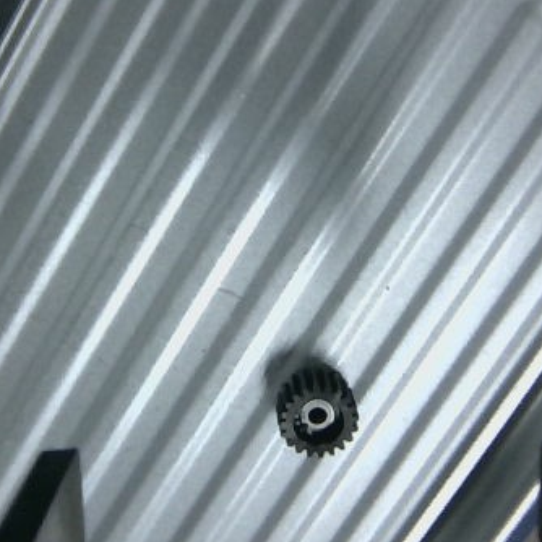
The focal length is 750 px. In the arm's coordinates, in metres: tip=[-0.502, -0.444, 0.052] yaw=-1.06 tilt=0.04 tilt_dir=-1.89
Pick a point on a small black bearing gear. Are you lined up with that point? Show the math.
Small black bearing gear: pixel (317, 411)
Spot straight below the gripper: (289, 381)
Error right in the picture ≈ 0.008 m
Error up in the picture ≈ -0.008 m
Picture right, in the arm's axes = (cos(yaw), sin(yaw)) = (cos(-1.06), sin(-1.06)) = (0.489, -0.872)
Picture up, in the arm's axes = (-sin(yaw), cos(yaw)) = (0.872, 0.489)
Move = error right × picture right + error up × picture up = 0.008 × (0.489, -0.872) + (-0.008) × (0.872, 0.489) = (-0.003, -0.011) m
New position = tip + move = (-0.502, -0.444) + (-0.003, -0.011) = (-0.505, -0.455) m
Distance to move = √((-0.003)² + (-0.011)²) = 0.011 m
Lined up (within 0.02 m)? 0.011 < 0.02, so yes
